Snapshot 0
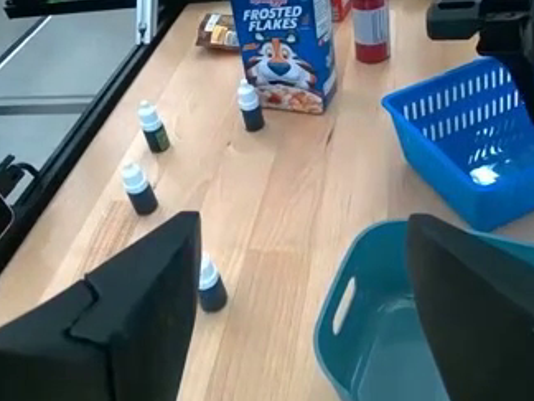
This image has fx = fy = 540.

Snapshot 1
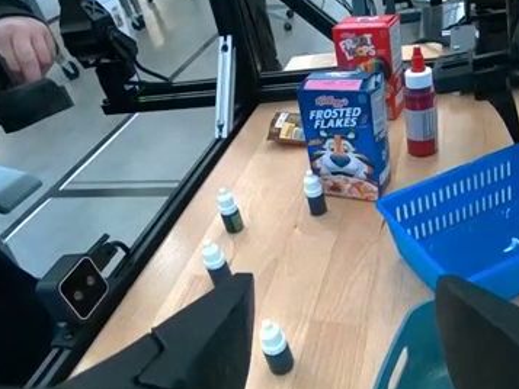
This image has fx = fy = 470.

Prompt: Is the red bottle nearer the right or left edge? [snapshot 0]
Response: Right.

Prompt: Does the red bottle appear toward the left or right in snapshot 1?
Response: Right.

